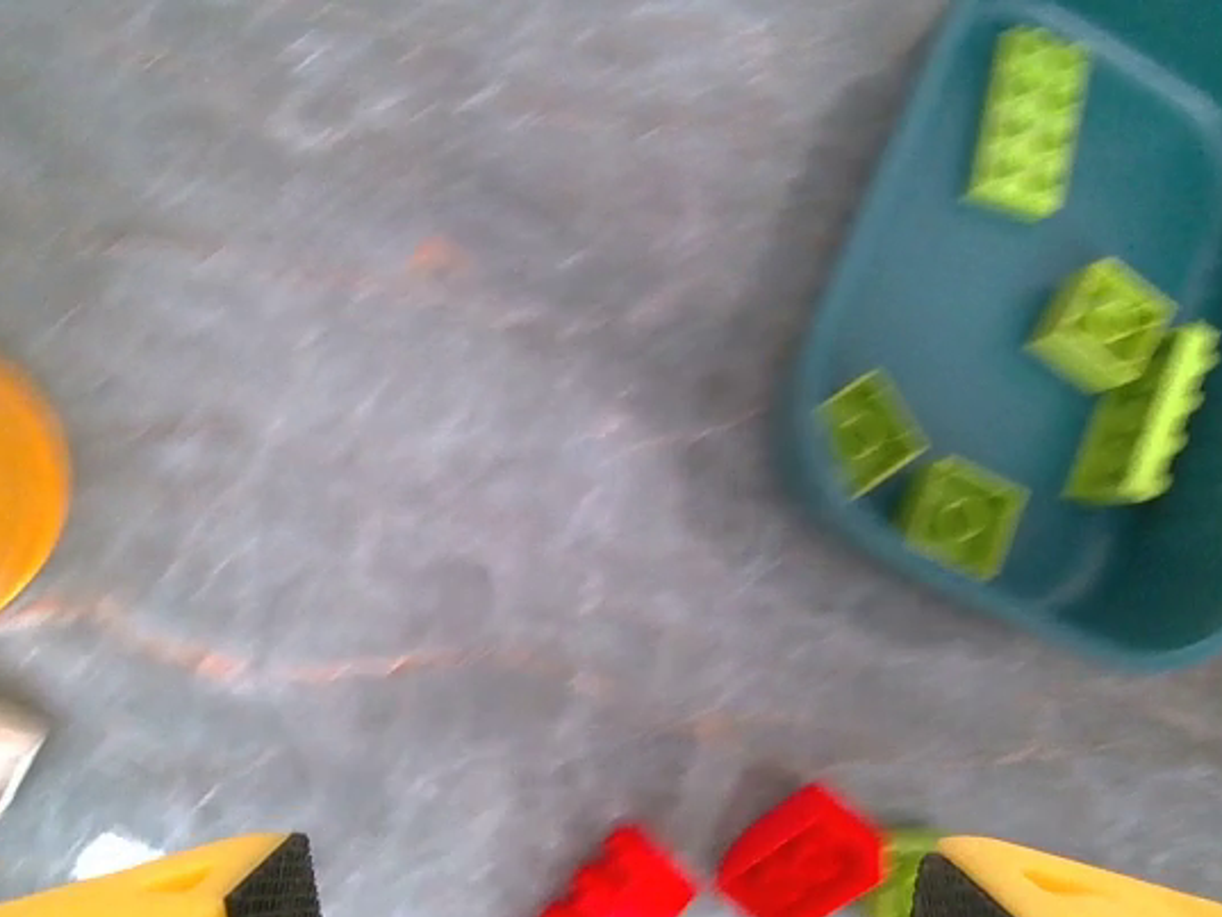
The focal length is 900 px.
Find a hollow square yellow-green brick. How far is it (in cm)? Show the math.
Pixel: (961, 510)
Endpoints: (908, 491), (1011, 538)
Size in the image = √((1011 - 908)² + (538 - 491)²) = 113 px
Real size ≈ 3.7 cm
Distance = focal length · real size / size in the image = 900 · 3.7 / 113 = 29.5 cm
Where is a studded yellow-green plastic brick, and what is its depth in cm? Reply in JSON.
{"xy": [1041, 69], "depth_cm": 32.5}
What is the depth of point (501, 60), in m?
0.302
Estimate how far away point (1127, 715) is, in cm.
33.1
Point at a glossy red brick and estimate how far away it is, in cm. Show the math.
Pixel: (808, 858)
Endpoints: (760, 819), (845, 904)
Size in the image = √((845 - 760)² + (904 - 819)²) = 120 px
Real size ≈ 3.7 cm
Distance = focal length · real size / size in the image = 900 · 3.7 / 120 = 27.8 cm
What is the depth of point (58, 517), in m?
0.270
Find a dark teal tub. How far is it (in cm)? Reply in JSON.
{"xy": [1209, 169], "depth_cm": 34.5}
